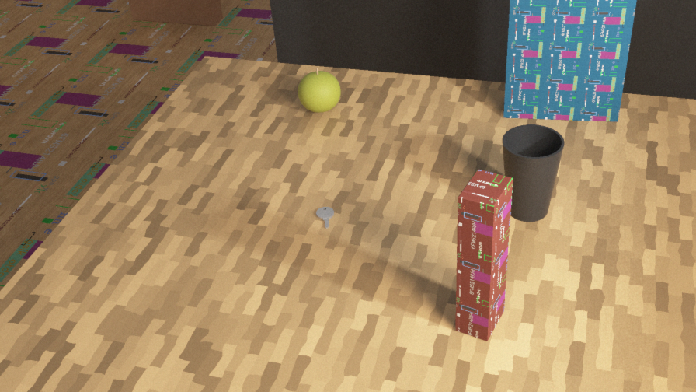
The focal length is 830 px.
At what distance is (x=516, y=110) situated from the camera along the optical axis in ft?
3.890

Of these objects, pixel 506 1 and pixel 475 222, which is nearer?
pixel 475 222

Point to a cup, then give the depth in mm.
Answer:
(531, 170), 955 mm

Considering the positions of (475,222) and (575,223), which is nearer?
(475,222)

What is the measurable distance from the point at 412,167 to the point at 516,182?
0.594 ft

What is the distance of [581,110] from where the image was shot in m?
1.169

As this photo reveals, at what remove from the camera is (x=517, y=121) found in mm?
1188

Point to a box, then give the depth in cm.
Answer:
(482, 253), 79.6 cm

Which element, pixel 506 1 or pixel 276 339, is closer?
pixel 276 339

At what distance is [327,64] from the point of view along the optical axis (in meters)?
1.735

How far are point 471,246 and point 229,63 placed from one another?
0.717m

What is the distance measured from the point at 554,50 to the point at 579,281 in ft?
1.149

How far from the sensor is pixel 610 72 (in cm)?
112.6

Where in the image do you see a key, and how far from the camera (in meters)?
(325, 215), 1.045 meters

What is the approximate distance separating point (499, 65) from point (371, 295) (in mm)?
825

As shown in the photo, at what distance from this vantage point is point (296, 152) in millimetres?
1165

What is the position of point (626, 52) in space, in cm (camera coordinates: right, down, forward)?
(36.9, -19.0, 110.4)

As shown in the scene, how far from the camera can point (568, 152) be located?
1122mm

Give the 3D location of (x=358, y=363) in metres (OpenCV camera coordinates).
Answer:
(0.011, 0.171, 0.854)

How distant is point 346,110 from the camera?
48.97 inches
